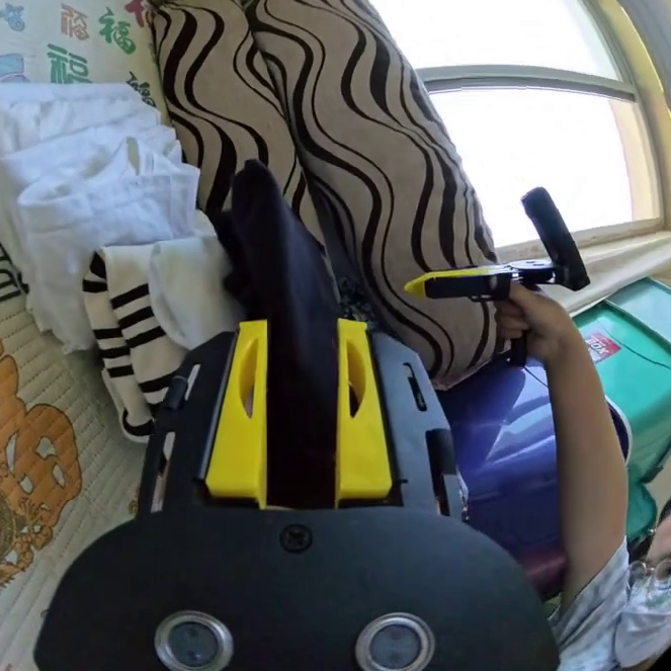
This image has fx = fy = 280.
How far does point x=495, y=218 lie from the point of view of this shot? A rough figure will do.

90 centimeters

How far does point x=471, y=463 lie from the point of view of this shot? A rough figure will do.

42 centimeters

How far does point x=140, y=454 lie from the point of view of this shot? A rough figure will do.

24 centimeters

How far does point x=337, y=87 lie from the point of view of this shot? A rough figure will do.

40 centimeters

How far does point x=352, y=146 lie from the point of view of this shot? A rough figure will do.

43 centimeters

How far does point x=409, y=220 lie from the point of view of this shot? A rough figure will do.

48 centimeters

